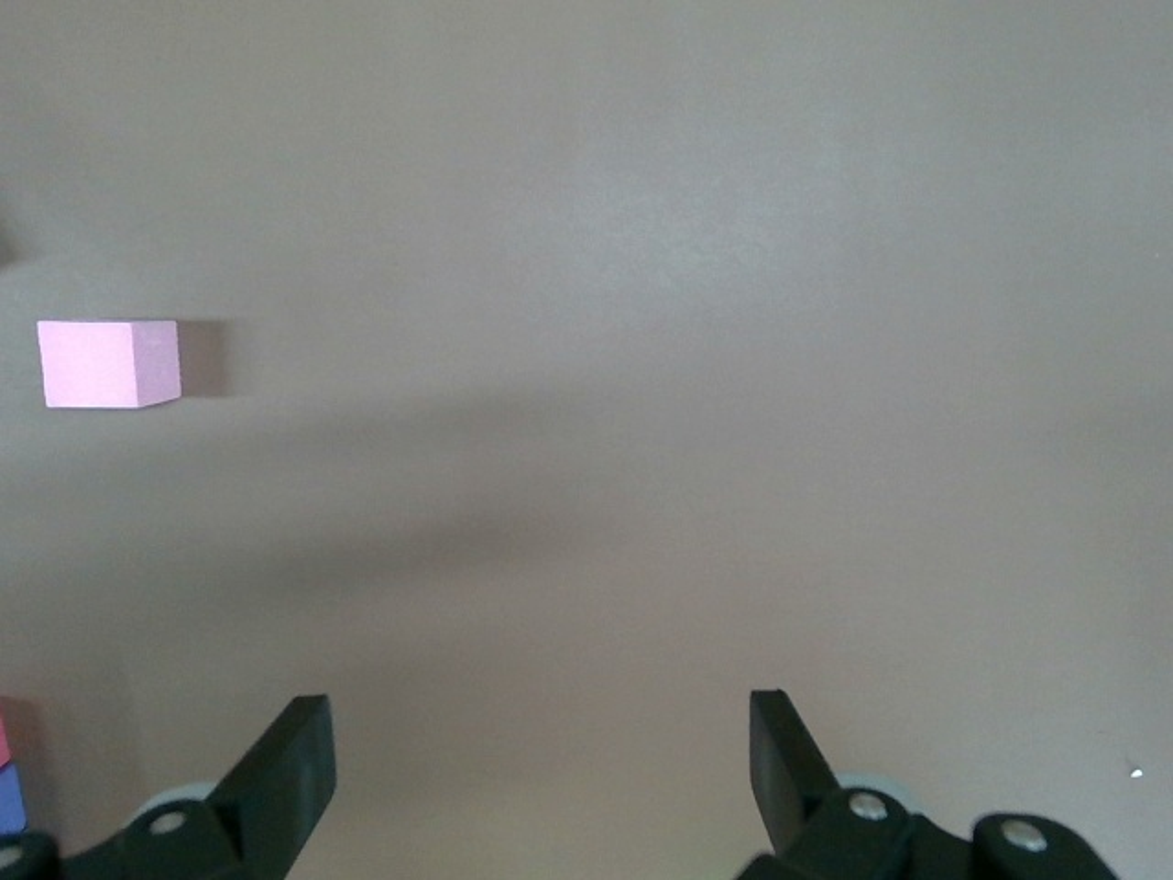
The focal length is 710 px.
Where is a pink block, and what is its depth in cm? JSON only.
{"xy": [99, 365], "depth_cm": 47.7}
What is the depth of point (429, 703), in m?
0.596
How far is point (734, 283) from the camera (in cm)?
54.3
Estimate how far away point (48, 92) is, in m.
0.502
